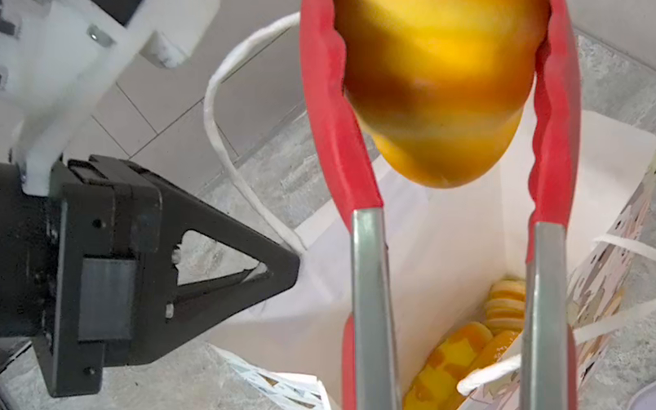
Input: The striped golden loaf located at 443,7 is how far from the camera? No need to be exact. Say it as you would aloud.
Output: five inches
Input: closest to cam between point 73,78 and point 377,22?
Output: point 377,22
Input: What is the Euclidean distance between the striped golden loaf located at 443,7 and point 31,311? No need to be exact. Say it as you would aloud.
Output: seven inches
